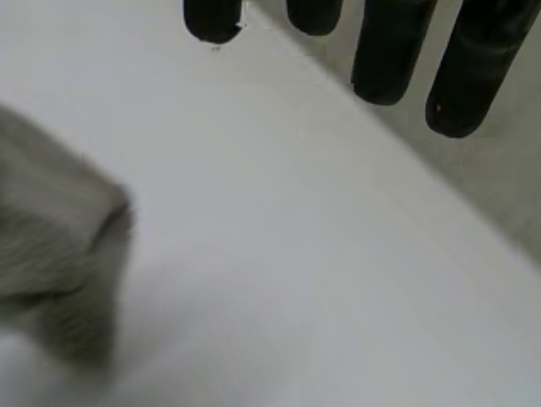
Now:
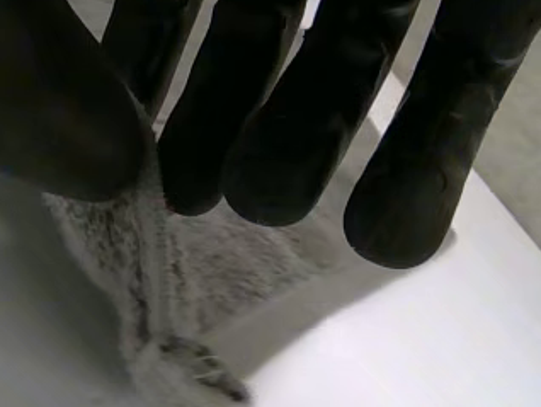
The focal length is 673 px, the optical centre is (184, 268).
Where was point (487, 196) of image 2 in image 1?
[498, 243]
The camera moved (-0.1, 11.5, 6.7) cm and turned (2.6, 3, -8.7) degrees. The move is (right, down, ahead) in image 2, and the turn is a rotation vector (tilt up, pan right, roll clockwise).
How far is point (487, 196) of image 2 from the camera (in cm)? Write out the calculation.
In image 1: (498, 243)
Lens distortion: small
With the camera's turn undone = (498, 243) rotated by (-2.6, -3, 8.7) degrees = (454, 318)
Shift in y = 318 − 196 = 122 px
Pixels from centre = 318 − 268 = 50 px
Depth = (focal length × move down − pixels from centre × move ahead) / shift = (673 × 11.5 − 50 × 6.7) / 122 = (7739.5 − 335) / 122 = 7404.5 / 122 = 60.7 cm
